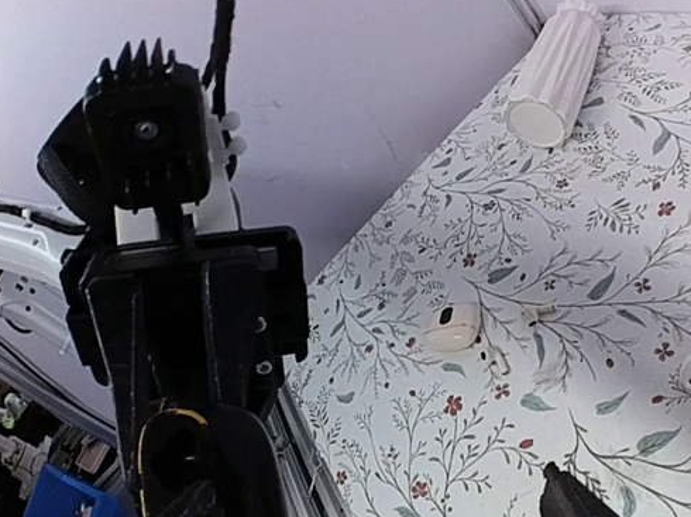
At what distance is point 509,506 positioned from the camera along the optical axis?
0.957 ft

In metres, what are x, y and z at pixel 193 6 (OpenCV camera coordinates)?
(-0.212, -0.343, 0.576)

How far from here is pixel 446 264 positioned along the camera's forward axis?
20.15 inches

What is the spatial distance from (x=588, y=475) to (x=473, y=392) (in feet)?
0.43

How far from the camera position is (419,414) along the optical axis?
1.332 feet

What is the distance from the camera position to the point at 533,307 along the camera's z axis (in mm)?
386

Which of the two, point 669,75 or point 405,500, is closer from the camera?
point 405,500

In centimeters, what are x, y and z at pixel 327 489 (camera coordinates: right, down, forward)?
(-1.9, 21.8, 42.1)

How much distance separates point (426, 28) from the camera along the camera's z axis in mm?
700

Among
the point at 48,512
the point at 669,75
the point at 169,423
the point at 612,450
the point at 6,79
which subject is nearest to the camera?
the point at 169,423

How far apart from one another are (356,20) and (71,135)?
0.56 metres

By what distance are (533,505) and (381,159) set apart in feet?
1.89

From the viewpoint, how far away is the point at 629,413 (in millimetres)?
272

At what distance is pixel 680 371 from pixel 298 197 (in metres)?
0.57

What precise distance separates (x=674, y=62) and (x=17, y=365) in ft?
3.29

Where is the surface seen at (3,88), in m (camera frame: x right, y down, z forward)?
(-0.471, -0.230, 0.517)

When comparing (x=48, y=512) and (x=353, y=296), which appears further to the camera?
(x=48, y=512)

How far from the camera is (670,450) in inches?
9.28

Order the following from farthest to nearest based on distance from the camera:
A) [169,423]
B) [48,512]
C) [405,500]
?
[48,512] > [405,500] > [169,423]

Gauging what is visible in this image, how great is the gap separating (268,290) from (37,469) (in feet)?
4.38

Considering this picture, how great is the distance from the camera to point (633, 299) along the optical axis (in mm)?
323

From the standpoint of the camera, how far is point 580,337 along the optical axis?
33.9 centimetres

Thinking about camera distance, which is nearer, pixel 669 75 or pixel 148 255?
pixel 148 255
